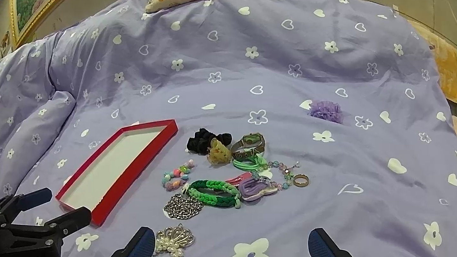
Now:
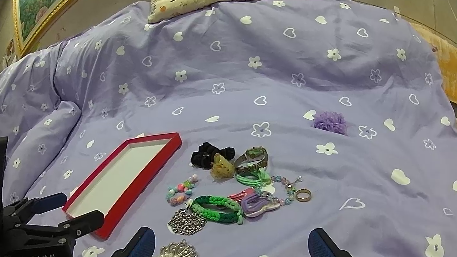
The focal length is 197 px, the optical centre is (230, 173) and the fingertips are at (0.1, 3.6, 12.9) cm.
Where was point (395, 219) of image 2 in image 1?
[393, 206]
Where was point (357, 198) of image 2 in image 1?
[355, 183]
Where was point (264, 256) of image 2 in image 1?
[263, 238]
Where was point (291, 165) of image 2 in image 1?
[288, 151]
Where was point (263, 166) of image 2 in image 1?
[260, 151]
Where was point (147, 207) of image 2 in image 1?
[142, 193]
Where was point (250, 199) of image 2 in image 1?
[247, 183]
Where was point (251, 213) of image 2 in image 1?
[249, 196]
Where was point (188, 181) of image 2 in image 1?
[184, 166]
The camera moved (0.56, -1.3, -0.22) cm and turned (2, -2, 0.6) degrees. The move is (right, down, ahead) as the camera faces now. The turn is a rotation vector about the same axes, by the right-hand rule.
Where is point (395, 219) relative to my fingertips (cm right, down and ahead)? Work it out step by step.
In image 1: (393, 206)
Lens distortion: too large to triangulate
Depth by eye ≈ 18.3 cm
Right of the camera ≈ 21.7 cm
Down from the camera ≈ 6.1 cm
From the fingertips = (right, down, depth) - fingertips = (21.7, 6.1, 18.3) - (0.1, 3.6, 12.9) = (21.6, 2.5, 5.4) cm
Between the fingers? no
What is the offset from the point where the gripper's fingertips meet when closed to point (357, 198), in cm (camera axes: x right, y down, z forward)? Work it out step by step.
In image 1: (355, 183)
Lens distortion: too large to triangulate
Depth by eye ≈ 23.5 cm
Right of the camera ≈ 18.1 cm
Down from the camera ≈ 3.6 cm
From the fingertips = (right, down, depth) - fingertips = (18.1, 3.6, 23.5) - (0.1, 3.6, 12.9) = (18.0, 0.0, 10.6) cm
Between the fingers? no
